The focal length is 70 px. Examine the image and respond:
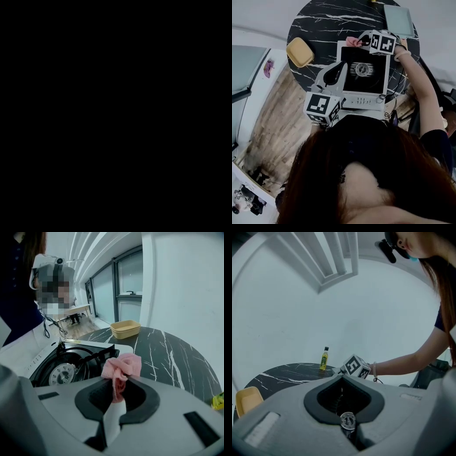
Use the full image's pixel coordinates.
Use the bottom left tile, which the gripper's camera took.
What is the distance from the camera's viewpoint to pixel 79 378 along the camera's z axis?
0.118m

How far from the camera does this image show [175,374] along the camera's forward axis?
154mm

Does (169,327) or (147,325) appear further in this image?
(147,325)

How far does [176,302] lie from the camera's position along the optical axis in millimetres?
338

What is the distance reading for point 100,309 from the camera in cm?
247.2

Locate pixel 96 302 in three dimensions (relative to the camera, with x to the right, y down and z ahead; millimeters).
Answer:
(-701, -1774, 2545)

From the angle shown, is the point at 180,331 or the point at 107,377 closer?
the point at 107,377

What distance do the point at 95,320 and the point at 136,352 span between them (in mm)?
2781

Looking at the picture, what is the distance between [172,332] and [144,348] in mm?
482

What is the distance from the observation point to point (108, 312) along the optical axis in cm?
200.9

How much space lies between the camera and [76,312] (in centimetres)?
236.5

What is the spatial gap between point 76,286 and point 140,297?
12.284 ft

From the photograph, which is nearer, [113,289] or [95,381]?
[95,381]

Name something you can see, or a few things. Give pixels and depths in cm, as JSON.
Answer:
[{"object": "pink cloth", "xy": [124, 366], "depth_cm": 9.4}]

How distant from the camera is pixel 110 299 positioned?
5.306 feet

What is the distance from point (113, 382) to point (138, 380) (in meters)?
0.034

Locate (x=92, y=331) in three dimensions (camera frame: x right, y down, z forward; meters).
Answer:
(-0.670, -0.413, 2.179)

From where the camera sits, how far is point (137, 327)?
34.3cm
